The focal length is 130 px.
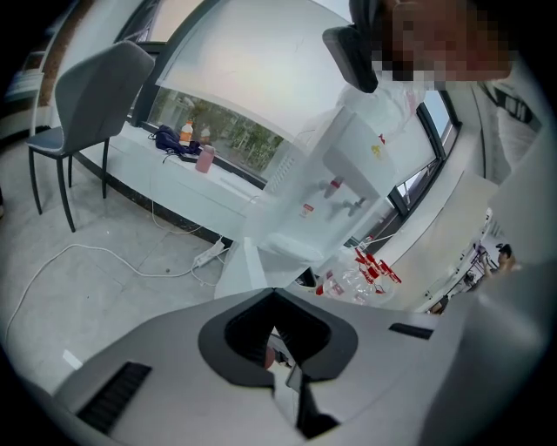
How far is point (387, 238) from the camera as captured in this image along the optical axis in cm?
121.2

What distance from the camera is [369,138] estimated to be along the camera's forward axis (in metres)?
0.248

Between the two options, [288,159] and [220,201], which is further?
[220,201]

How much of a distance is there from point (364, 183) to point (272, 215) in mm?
273

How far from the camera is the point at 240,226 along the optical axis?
0.732 metres

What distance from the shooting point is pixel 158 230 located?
60.9 cm

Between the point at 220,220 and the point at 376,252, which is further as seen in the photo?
the point at 376,252

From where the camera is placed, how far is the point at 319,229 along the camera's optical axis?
1.402ft

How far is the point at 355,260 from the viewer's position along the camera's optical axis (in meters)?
0.631

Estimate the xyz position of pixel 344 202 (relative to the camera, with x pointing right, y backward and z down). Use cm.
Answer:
(20.8, -38.0, -6.3)

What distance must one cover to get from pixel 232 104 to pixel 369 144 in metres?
0.892

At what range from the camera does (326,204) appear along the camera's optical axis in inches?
14.93

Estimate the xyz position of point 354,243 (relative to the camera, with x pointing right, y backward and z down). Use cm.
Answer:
(80.6, -124.8, 21.7)

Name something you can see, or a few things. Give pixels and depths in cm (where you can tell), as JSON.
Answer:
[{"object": "open door", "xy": [240, 270]}, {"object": "dispenser", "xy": [348, 173], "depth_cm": 31.2}]

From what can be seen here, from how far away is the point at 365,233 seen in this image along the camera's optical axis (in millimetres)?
1468

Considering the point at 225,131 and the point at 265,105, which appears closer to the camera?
the point at 265,105

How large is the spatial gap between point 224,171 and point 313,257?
0.762 metres

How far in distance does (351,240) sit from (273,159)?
1.062 m
